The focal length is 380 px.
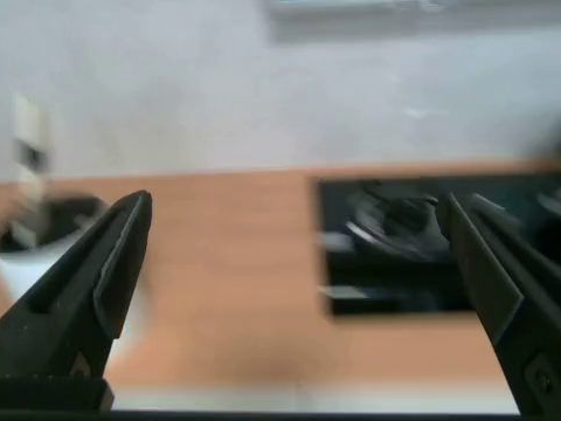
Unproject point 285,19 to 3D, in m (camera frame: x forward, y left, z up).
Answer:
(0.752, -0.009, 0.377)

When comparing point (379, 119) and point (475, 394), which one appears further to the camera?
point (379, 119)

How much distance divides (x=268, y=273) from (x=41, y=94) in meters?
0.681

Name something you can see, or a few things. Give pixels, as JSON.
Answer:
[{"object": "holder", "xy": [54, 253]}]

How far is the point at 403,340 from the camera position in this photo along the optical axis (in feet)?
1.705

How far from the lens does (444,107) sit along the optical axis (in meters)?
0.862

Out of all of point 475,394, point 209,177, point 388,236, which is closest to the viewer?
point 475,394

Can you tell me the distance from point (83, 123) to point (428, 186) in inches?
31.67

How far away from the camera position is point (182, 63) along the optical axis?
2.648 ft

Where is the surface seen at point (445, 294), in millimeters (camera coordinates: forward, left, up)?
(579, -247, -125)

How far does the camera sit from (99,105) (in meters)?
0.870

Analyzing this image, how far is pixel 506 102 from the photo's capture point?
2.810 feet

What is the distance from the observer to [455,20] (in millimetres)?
756

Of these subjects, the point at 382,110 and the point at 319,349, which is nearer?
the point at 319,349

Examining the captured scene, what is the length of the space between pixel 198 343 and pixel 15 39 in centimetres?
75.6

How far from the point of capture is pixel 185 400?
0.485 metres

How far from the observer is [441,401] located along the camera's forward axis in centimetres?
49.0

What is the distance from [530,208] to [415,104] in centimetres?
31.4
